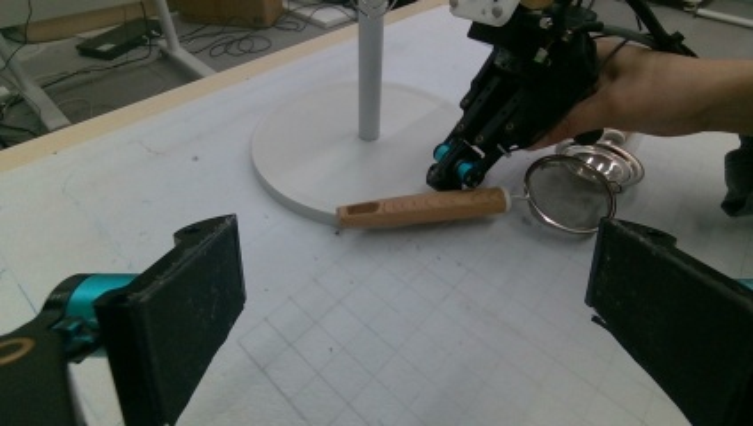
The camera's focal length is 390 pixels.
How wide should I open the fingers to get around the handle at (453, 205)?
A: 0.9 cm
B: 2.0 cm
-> B
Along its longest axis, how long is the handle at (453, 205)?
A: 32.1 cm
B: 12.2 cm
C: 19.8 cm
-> B
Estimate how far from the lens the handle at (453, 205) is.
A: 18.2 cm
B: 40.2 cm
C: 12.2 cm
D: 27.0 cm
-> D
